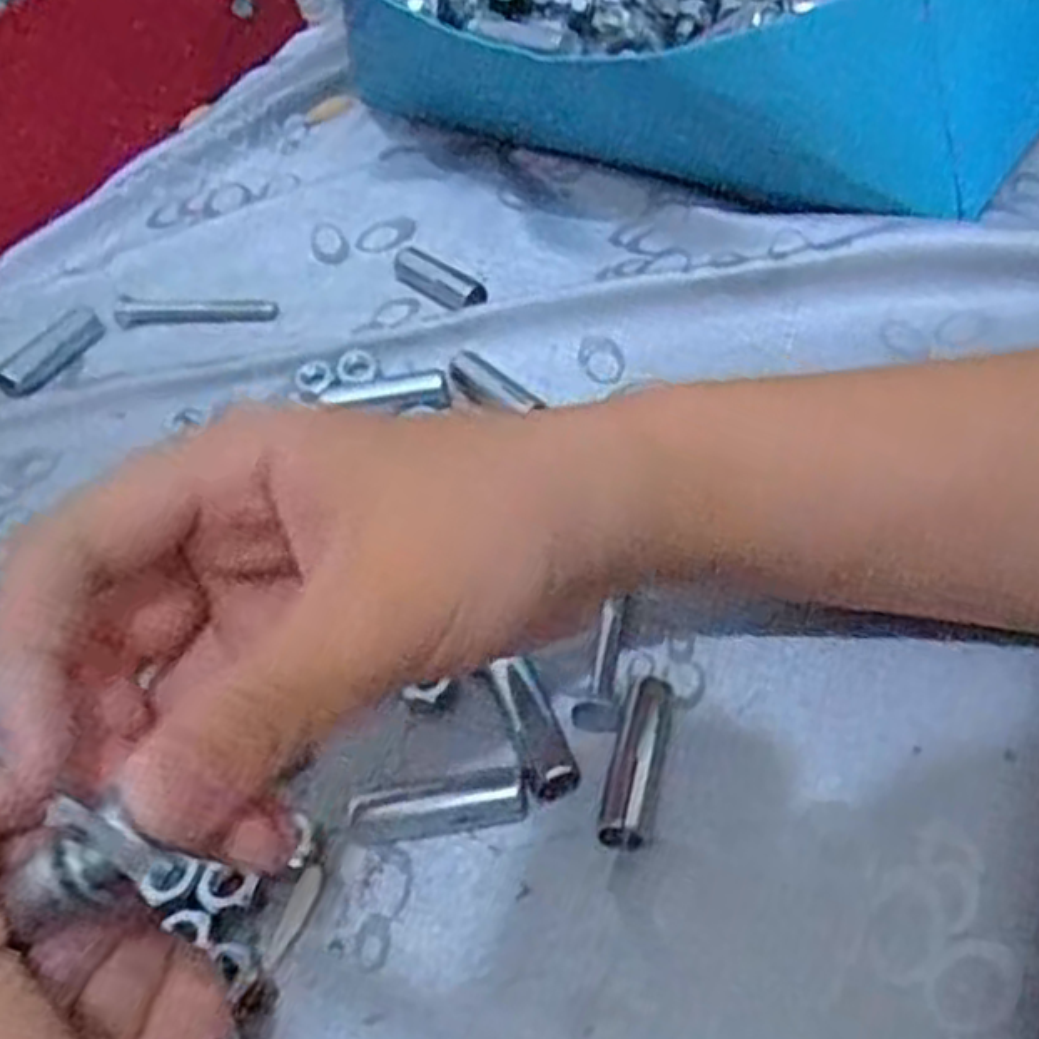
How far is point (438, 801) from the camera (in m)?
0.258
